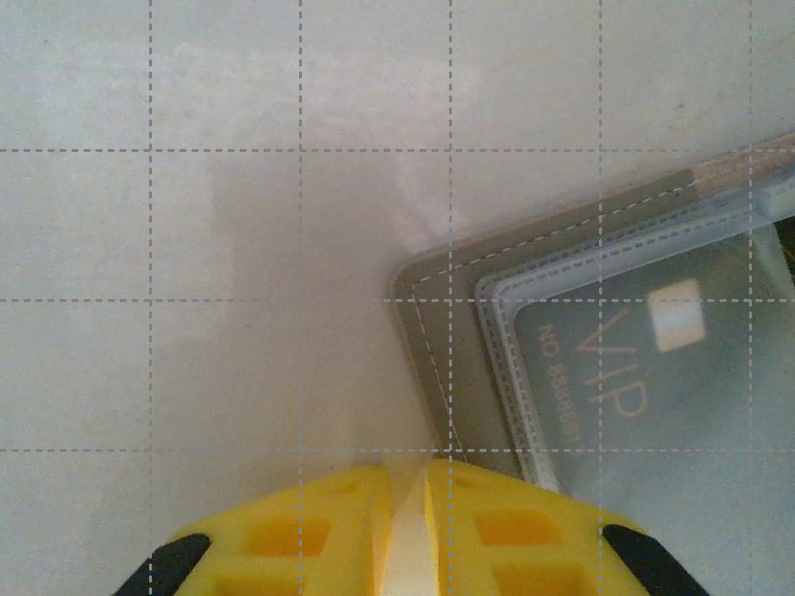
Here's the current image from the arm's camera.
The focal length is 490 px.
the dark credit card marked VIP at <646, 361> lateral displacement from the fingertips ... Right by 42 millimeters
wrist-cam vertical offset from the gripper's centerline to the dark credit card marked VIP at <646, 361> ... Up by 25 millimeters
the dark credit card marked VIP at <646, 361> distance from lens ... 84 millimeters
